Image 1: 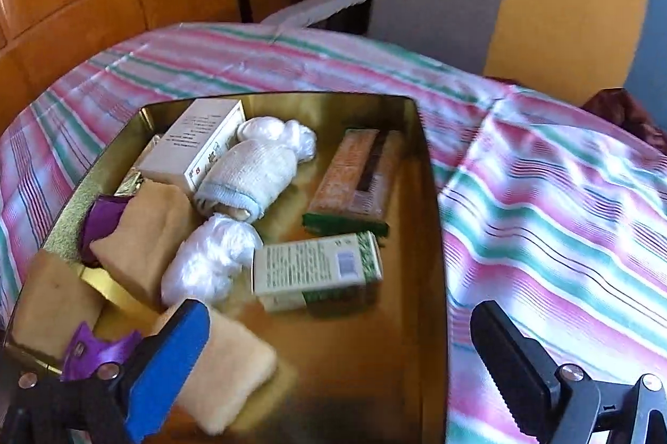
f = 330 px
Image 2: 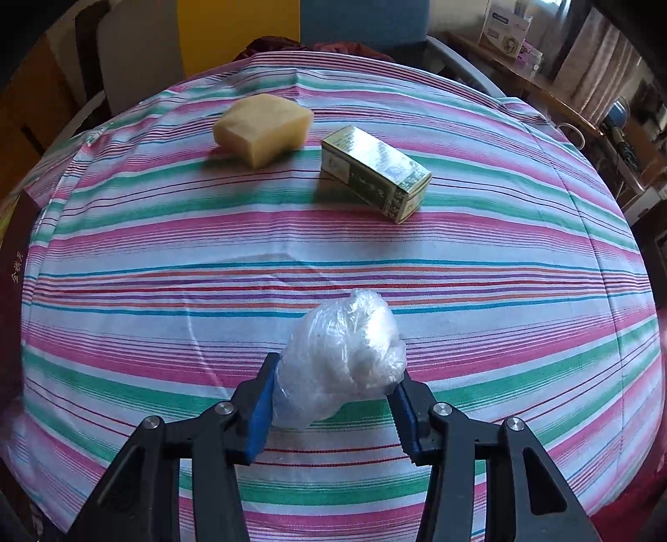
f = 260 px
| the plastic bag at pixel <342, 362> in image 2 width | 0.053 m |
